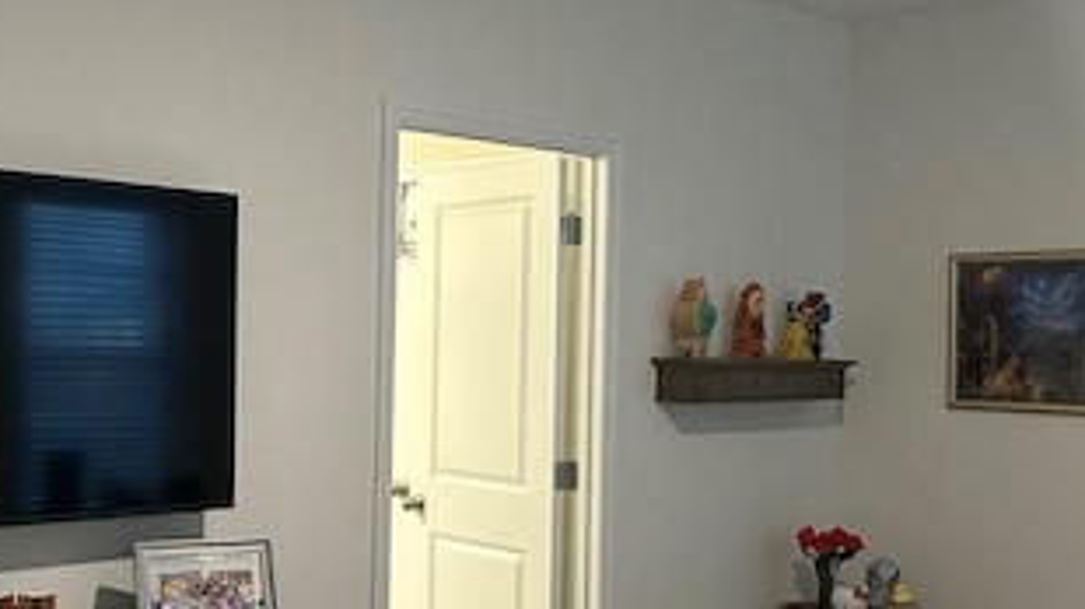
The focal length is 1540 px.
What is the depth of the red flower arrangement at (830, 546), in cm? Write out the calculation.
Endpoints: (796, 543), (865, 543)
Real size ~ 21.7 cm
Apparent size = 865 - 796 = 69 px
Depth = focal length * real size / apparent size = 1540 * 21.7 / 69 = 484.3 cm
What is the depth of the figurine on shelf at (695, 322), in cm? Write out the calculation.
Endpoints: (696, 276), (689, 357)
Real size ~ 24.6 cm
Apparent size = sqrt((696 - 689)**2 + (357 - 276)**2) = 81 px
Depth = focal length * real size / apparent size = 1540 * 24.6 / 81 = 467.7 cm
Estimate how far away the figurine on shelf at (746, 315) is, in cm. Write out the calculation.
Endpoints: (750, 281), (747, 358)
Real size ~ 24.2 cm
Apparent size = sqrt((750 - 747)**2 + (358 - 281)**2) = 77 px
Depth = focal length * real size / apparent size = 1540 * 24.2 / 77 = 484.0 cm
